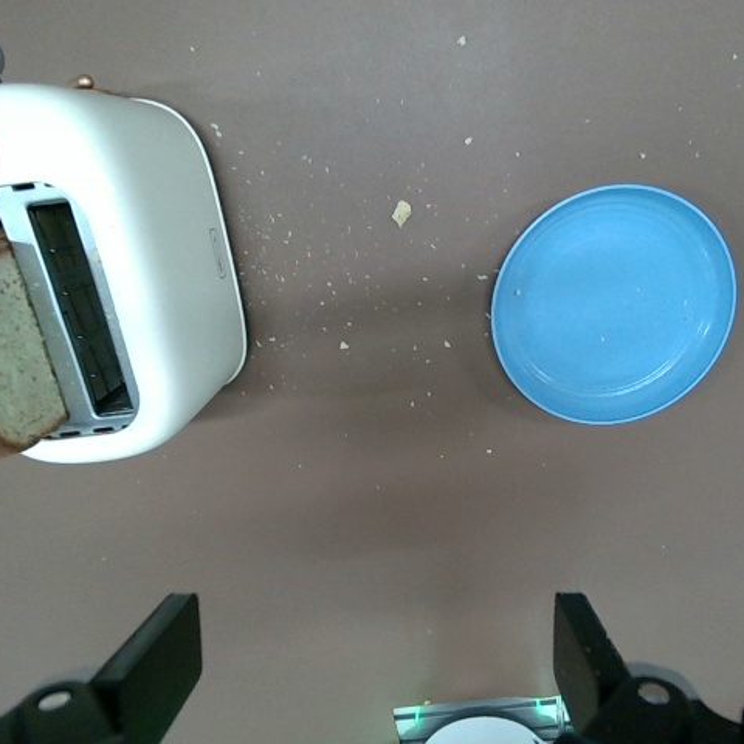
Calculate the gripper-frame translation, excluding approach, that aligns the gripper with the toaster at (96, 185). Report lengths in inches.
Translate 6.5 inches to the left and 6.0 inches up.
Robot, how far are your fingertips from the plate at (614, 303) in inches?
The plate at (614, 303) is 15.8 inches away.
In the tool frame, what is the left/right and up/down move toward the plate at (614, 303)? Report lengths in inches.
In the gripper frame, pointing the fingers straight at the plate at (614, 303) calls for a shift of 6.9 inches to the right and 3.8 inches up.
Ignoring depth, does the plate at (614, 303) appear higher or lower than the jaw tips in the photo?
In the photo, the plate at (614, 303) appears higher than the jaw tips.
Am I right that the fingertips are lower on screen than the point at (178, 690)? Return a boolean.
False.
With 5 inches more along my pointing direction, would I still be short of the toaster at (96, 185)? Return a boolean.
true
